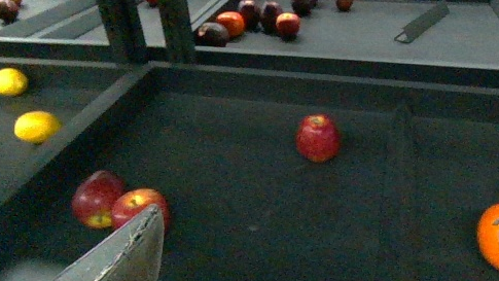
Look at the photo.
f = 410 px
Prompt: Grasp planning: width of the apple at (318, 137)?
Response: 8.1 cm

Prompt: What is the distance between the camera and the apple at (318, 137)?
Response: 73.1 cm

